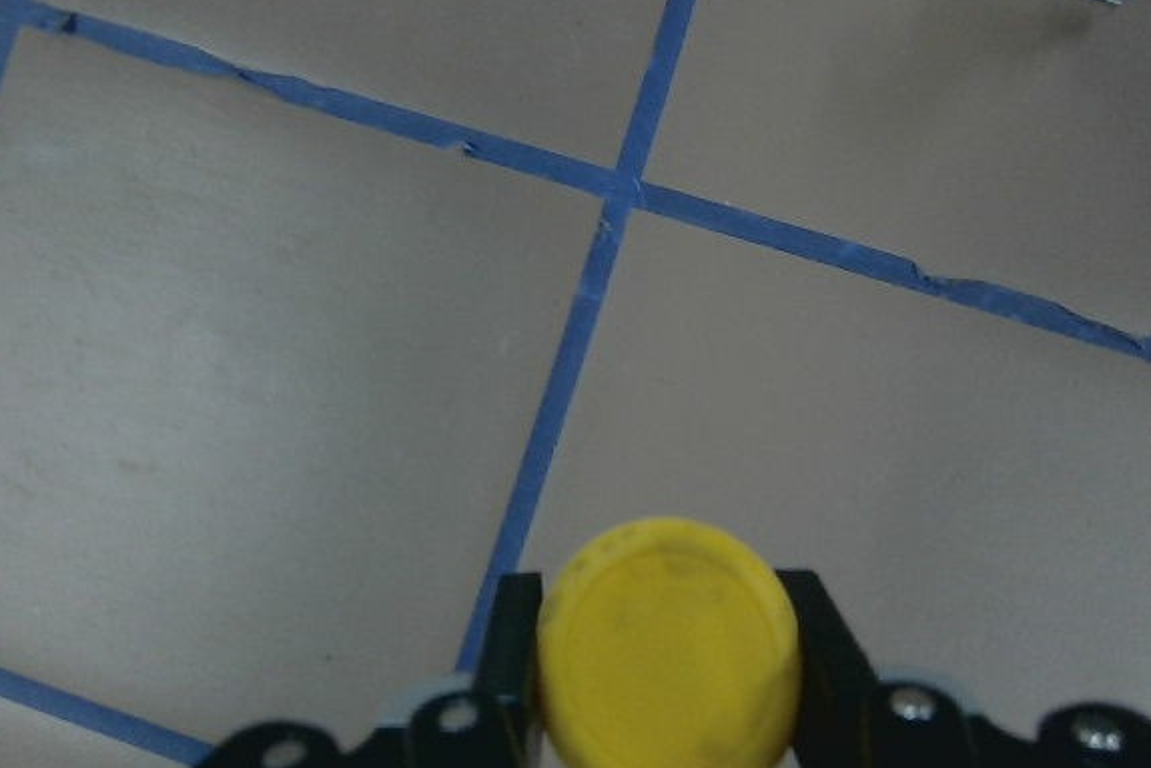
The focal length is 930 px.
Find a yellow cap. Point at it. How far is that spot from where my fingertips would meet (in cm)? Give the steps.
Where the fingertips would meet: pixel (658, 637), depth ≈ 16.0 cm
Yellow cap: pixel (670, 666), depth ≈ 13.5 cm
Forward = object depth - fingertip depth = 13.5 - 16.0 = -2.5 cm
Right of the fingertips ≈ 0.0 cm
Down from the fingertips ≈ -0.5 cm
Total distance = √(forward² + right² + down²) = √((-2.5)² + 0.0² + (-0.5)²) = 2.5 cm
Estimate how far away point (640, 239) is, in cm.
32.5
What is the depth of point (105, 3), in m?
0.340
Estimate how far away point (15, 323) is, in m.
0.340
